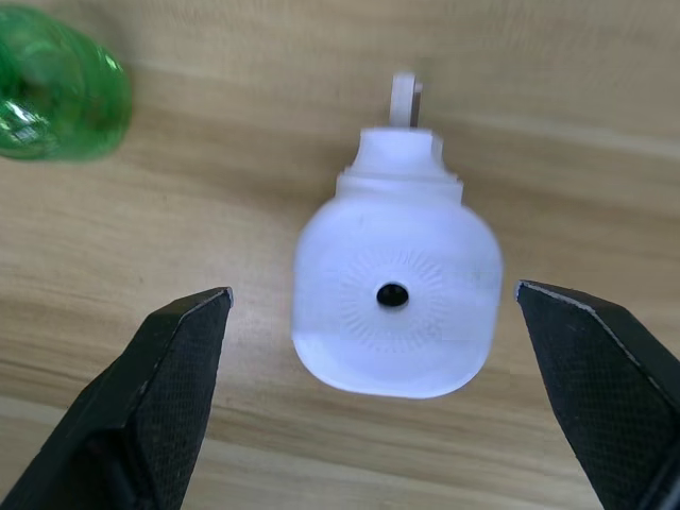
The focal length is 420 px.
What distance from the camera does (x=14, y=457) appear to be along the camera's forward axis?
167 millimetres

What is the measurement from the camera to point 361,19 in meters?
0.13

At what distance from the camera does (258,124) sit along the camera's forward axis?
138 mm

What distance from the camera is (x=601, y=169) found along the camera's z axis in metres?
0.13

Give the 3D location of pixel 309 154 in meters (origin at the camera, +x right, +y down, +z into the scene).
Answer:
(-0.011, -0.033, 0.139)

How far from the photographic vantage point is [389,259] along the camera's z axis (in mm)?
98

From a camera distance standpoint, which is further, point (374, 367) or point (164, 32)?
point (164, 32)

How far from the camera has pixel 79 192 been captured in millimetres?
145

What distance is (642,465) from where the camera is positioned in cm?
6.1

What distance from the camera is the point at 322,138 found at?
137 millimetres

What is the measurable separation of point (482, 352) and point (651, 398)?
1.70 inches

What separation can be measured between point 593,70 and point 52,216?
0.19 metres

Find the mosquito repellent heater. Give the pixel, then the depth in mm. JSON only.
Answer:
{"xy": [394, 307], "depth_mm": 101}

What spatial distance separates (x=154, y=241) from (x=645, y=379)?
0.14 metres

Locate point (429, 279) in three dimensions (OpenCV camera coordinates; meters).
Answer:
(0.021, 0.006, 0.099)

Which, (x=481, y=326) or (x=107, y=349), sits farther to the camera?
(x=107, y=349)

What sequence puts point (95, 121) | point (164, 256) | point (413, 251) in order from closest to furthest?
point (413, 251) < point (95, 121) < point (164, 256)

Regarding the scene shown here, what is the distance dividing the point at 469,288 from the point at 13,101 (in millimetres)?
119
